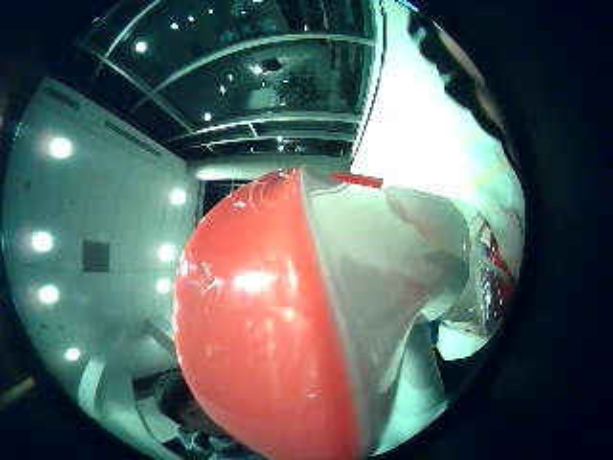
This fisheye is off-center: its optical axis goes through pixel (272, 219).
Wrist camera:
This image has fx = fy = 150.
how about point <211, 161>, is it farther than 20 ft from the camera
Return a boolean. false
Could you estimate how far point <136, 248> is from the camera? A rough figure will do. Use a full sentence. In camera coordinates, point <136, 248> has a depth of 8 ft.
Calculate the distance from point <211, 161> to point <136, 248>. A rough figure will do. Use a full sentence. The segment joining point <211, 161> and point <136, 248> has a length of 8 ft.
